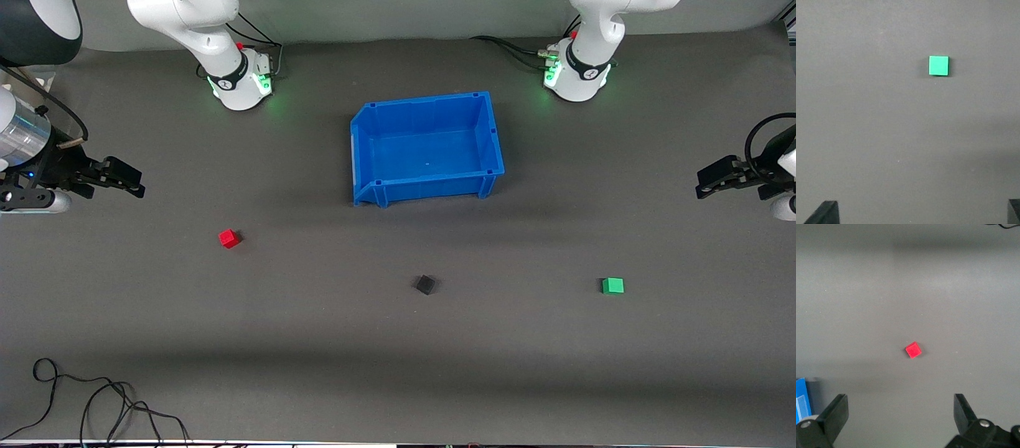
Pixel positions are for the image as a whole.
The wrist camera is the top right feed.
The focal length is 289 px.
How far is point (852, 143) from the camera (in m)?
0.612
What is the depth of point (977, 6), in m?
0.553
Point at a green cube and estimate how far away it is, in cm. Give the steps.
Position in the image: (938, 66)
Endpoints: (939, 55), (939, 76)
Size in the image = 76 − 55 = 21 px
True size ≈ 3.9 cm
Distance from the camera = focal length × true size ÷ size in the image = 289 × 3.9 ÷ 21 = 53.7 cm
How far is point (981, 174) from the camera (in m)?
0.618
